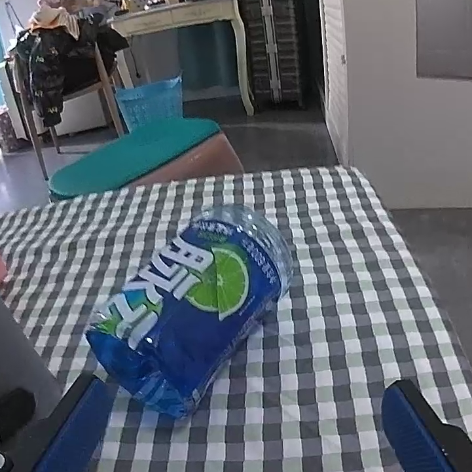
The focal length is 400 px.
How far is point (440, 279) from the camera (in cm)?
101.7
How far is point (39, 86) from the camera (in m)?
1.454
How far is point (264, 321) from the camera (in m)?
0.257
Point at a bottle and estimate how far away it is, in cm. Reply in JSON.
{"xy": [165, 336], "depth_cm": 17.4}
